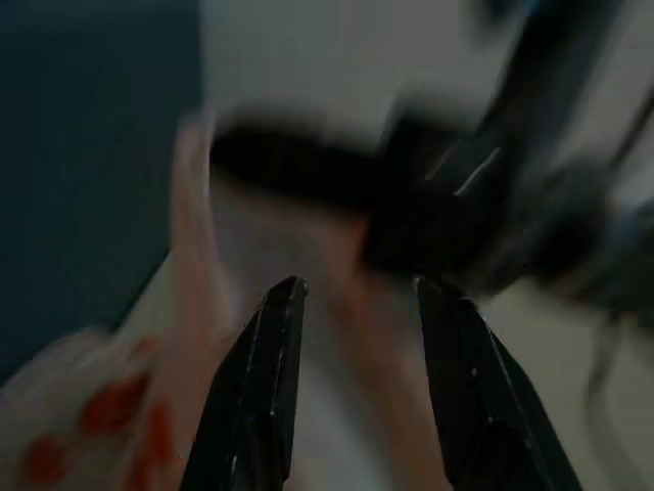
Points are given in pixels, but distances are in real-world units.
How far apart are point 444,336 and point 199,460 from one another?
53 millimetres

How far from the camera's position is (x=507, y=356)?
7.8 cm

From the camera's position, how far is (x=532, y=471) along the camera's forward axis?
0.064 metres

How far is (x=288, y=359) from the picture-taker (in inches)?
3.23

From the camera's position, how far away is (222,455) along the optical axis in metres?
0.063

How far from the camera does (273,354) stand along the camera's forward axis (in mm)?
79

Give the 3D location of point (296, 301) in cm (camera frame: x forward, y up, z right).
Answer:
(9.8, -1.3, -0.8)

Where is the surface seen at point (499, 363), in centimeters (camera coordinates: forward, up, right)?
(7.5, -2.2, 3.1)

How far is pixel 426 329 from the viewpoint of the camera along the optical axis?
0.329 ft

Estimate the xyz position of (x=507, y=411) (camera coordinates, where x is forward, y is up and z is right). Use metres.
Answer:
(0.068, -0.027, 0.029)

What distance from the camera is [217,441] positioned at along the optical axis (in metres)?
0.065

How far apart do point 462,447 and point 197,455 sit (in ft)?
0.153

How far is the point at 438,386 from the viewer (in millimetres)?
91

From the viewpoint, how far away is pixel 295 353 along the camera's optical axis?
3.59 inches

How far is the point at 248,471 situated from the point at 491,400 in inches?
1.66
